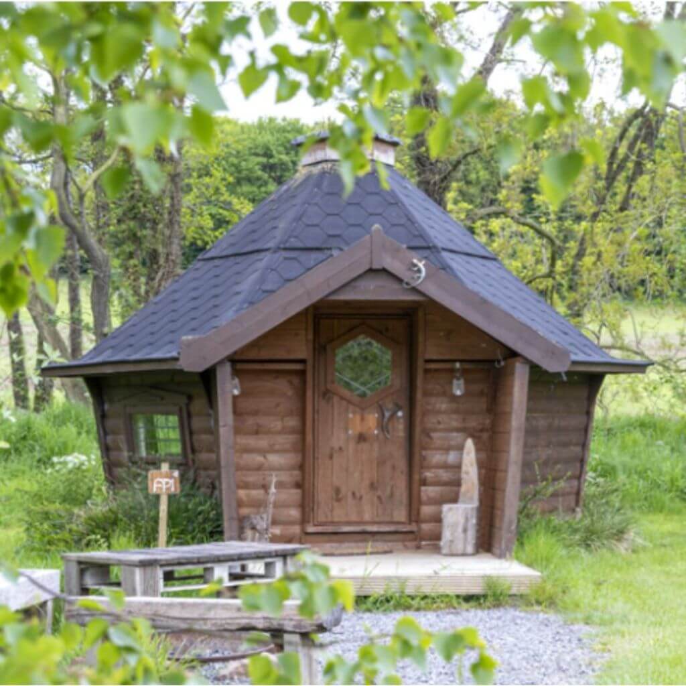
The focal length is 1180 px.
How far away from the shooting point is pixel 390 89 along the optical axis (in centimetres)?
224

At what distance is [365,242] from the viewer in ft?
31.1

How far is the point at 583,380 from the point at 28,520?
5769 millimetres

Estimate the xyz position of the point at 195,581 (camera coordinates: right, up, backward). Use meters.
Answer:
(-1.16, -1.88, -9.30)

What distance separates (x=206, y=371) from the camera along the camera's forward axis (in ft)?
34.8

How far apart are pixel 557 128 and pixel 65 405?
16.6 metres

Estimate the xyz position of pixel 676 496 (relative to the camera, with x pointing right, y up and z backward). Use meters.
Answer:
(4.31, -1.98, -15.27)

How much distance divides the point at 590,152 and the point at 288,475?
8.57 meters

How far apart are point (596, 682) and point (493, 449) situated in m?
4.08

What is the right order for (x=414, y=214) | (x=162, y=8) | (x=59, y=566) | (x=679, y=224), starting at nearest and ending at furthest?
(x=162, y=8) → (x=59, y=566) → (x=414, y=214) → (x=679, y=224)

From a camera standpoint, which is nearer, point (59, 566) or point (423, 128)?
point (423, 128)

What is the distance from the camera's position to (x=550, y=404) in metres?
11.9

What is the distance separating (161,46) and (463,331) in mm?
8925

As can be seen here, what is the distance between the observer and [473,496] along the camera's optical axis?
1037cm

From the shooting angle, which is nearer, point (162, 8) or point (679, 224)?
point (162, 8)

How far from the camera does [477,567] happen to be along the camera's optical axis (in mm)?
9562

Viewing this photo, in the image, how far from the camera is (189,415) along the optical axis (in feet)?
36.6

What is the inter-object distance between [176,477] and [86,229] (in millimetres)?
10185

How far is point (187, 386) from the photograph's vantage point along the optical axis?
36.4ft

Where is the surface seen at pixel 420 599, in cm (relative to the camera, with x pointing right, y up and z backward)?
(60, -200, -919)

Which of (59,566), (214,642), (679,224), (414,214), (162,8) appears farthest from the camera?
(679,224)

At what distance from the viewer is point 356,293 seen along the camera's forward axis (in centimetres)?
962
